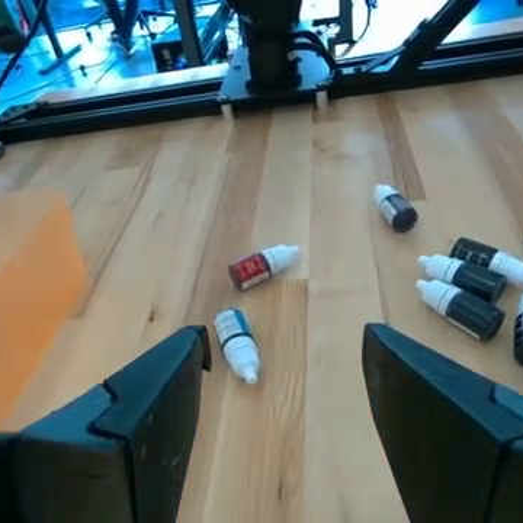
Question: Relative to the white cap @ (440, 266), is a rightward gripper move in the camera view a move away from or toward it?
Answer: Toward.

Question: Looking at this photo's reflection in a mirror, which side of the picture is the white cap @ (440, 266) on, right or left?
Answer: Left.

